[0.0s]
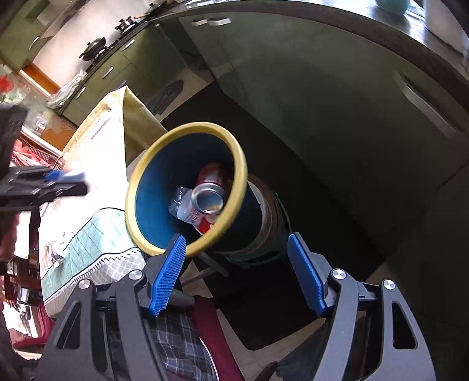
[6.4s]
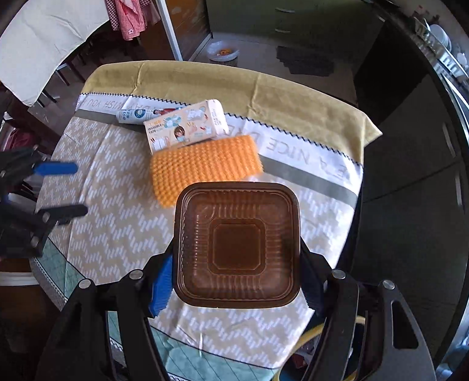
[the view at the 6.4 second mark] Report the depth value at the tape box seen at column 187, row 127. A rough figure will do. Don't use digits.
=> Twenty-five centimetres
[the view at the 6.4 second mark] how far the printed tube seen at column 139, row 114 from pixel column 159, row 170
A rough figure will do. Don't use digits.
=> Twelve centimetres
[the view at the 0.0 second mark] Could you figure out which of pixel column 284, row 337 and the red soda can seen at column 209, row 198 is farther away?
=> Pixel column 284, row 337
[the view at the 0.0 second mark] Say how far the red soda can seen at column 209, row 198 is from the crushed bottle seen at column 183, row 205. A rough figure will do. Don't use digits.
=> Seven centimetres
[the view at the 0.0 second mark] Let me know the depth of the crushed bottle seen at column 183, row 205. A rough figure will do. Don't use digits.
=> Thirty-six centimetres
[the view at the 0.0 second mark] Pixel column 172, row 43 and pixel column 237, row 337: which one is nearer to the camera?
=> Pixel column 237, row 337
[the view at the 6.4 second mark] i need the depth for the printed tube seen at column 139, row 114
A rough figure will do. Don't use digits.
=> Twenty-five centimetres
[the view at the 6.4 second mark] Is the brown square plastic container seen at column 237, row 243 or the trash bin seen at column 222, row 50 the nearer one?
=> The brown square plastic container
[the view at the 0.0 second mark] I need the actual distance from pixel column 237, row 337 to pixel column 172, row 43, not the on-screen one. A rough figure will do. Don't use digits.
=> Two hundred fifteen centimetres
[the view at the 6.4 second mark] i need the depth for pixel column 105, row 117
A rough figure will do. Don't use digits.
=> Twenty-nine centimetres
